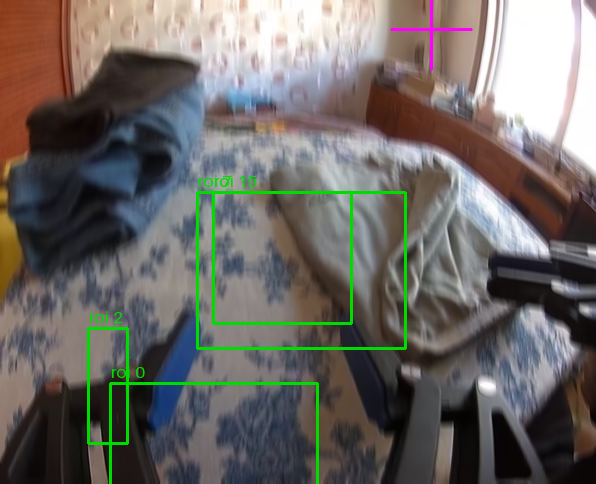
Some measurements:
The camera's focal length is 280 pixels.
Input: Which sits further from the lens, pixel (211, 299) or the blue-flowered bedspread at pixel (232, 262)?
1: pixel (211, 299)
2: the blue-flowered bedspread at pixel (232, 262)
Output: 2
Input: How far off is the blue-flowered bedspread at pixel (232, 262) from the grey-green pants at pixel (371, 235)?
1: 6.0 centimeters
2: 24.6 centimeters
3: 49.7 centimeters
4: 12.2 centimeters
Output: 4
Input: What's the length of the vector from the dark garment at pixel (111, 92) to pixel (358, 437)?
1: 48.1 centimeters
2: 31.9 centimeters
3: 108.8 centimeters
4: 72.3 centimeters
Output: 2
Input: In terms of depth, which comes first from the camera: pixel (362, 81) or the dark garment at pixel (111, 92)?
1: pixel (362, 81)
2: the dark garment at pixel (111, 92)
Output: 2
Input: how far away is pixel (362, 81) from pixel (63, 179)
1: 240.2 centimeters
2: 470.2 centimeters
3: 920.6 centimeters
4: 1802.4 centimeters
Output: 1
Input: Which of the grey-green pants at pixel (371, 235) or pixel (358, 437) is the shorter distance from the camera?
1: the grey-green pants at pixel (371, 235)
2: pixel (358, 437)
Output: 2
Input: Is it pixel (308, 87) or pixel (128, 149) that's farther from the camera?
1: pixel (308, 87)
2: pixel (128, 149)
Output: 1
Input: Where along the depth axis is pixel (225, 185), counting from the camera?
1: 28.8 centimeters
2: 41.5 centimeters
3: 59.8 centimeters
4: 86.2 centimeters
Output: 1
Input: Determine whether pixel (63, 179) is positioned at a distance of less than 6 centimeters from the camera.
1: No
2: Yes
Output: 1
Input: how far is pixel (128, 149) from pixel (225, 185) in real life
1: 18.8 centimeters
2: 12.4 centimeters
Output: 2
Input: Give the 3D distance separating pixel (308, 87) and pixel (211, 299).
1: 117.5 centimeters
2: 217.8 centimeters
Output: 2
